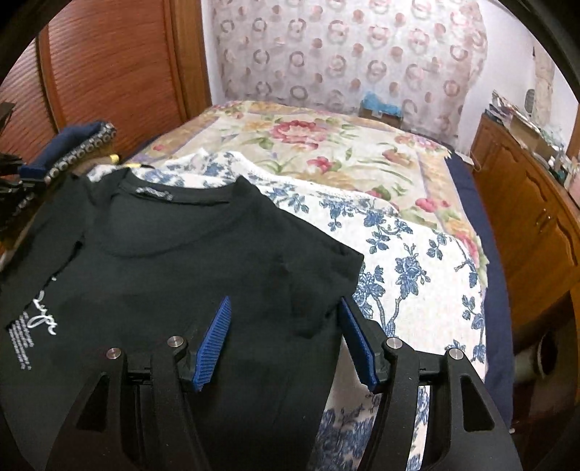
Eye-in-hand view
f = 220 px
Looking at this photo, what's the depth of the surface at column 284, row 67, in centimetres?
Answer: 145.3 cm.
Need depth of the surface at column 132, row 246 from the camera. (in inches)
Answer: Depth: 6.4 in.
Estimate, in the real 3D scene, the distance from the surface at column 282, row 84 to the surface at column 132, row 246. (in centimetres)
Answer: Just about 195.2 cm.
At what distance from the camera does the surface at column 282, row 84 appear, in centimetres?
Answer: Estimated at 157.5 cm.
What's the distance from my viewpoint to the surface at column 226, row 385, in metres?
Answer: Approximately 0.096 m.
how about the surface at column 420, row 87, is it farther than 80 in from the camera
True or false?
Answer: False.
